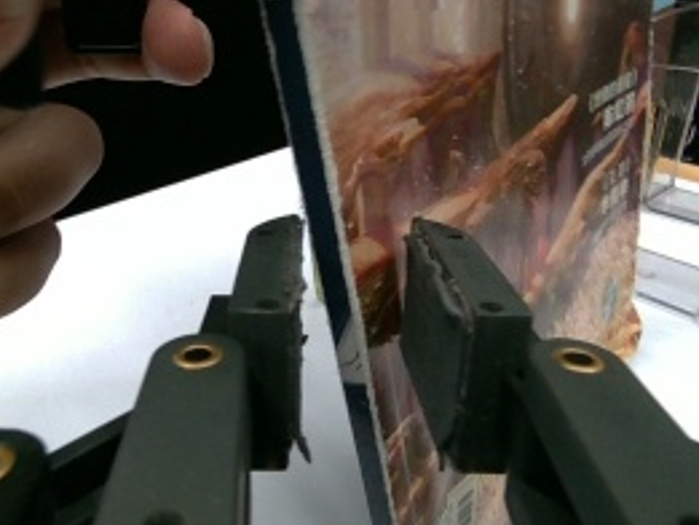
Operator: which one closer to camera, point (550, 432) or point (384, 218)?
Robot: point (550, 432)
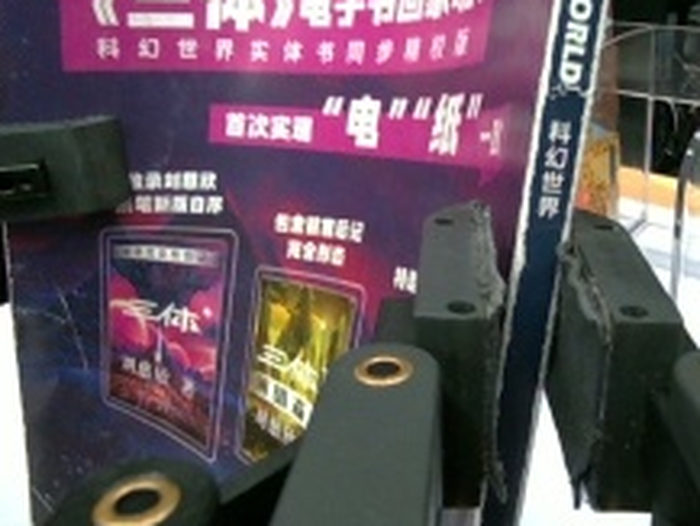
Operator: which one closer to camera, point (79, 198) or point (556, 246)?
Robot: point (556, 246)
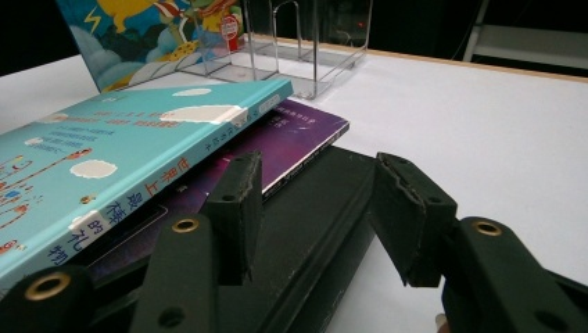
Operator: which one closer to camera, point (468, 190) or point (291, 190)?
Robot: point (291, 190)
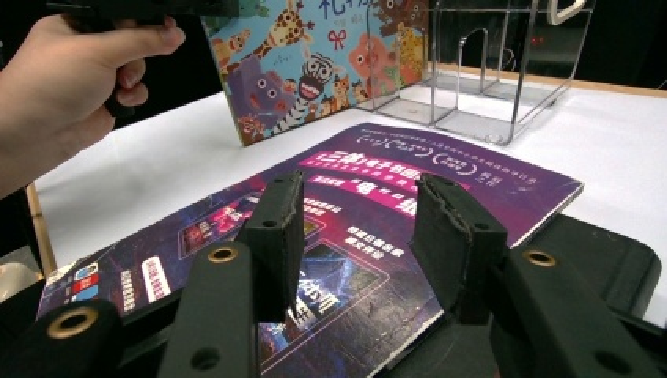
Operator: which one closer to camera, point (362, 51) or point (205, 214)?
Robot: point (205, 214)
